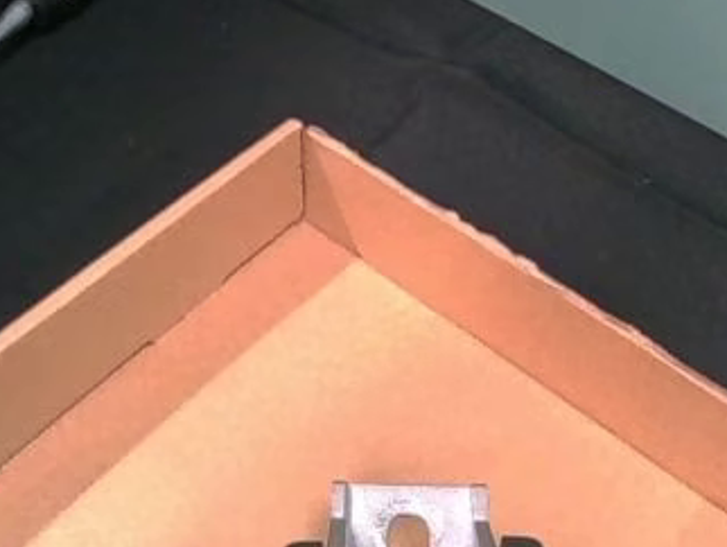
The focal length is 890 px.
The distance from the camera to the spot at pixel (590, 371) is 24.1 centimetres.
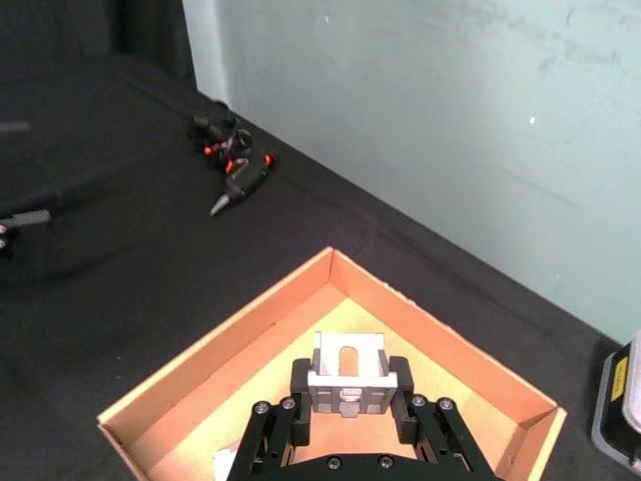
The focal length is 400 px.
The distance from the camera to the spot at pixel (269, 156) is 46.3 centimetres.
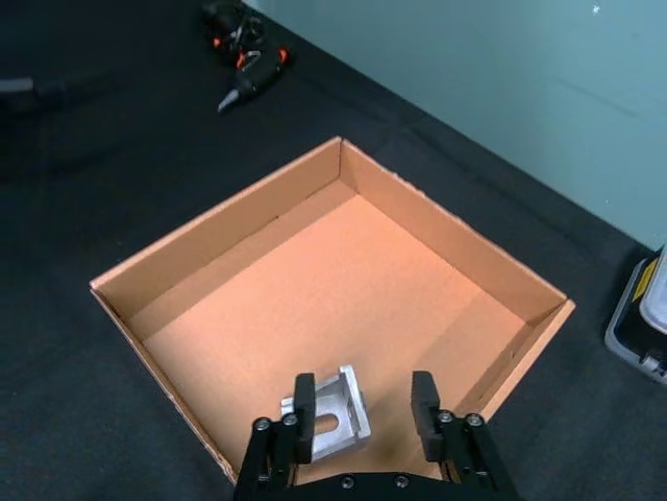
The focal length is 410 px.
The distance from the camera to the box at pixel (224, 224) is 27.9 centimetres.
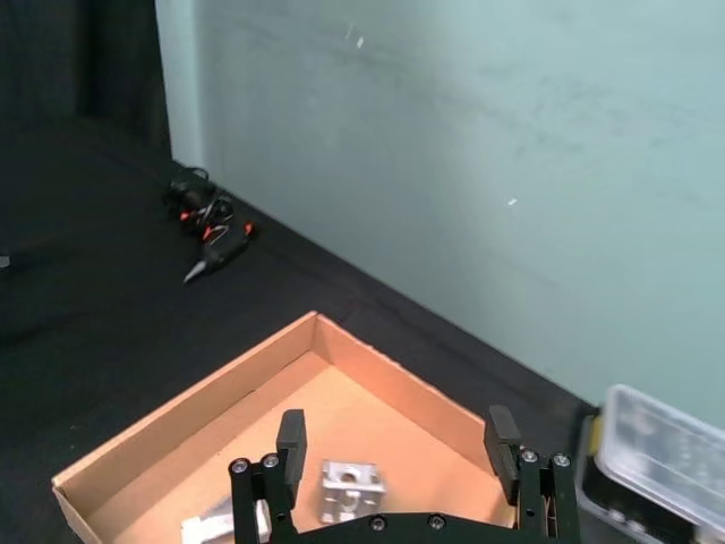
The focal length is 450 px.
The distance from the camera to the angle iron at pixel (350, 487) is 25.0 centimetres.
